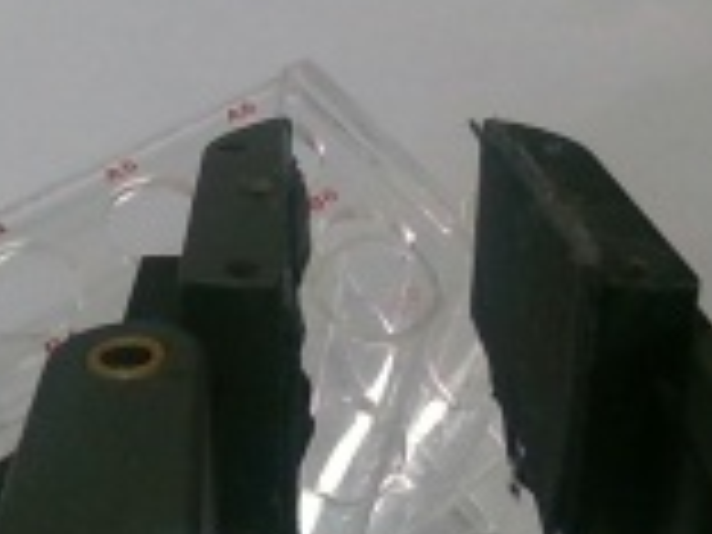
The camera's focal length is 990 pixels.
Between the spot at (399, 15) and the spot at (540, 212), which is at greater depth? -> Comparing the spot at (540, 212) and the spot at (399, 15), the more distant object is the spot at (399, 15).
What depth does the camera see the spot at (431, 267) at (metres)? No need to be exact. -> The estimated depth of the spot at (431, 267) from the camera is 0.16 meters.
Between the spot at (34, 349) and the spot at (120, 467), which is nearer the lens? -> Looking at the spot at (120, 467) and the spot at (34, 349), what sits nearer the lens is the spot at (120, 467).
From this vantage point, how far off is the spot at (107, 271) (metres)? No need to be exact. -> The spot at (107, 271) is at a depth of 0.15 meters.
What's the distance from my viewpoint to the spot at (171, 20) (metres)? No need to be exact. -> The distance from the camera to the spot at (171, 20) is 0.29 meters.
